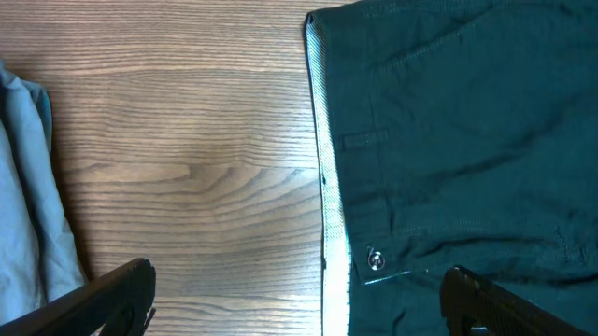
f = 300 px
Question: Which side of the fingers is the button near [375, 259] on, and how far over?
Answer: 0.070 metres right

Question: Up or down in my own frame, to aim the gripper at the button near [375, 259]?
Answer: down

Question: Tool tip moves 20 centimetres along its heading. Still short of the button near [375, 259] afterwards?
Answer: no

